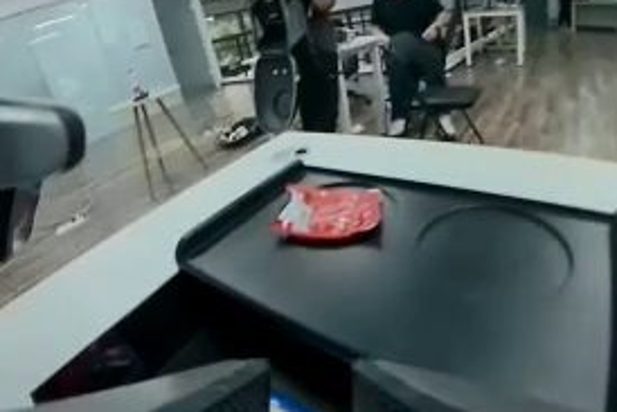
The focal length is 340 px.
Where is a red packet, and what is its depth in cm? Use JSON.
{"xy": [318, 212], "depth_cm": 23.1}
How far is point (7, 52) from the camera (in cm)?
380.4
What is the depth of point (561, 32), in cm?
468.1
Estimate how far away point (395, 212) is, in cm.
21.9
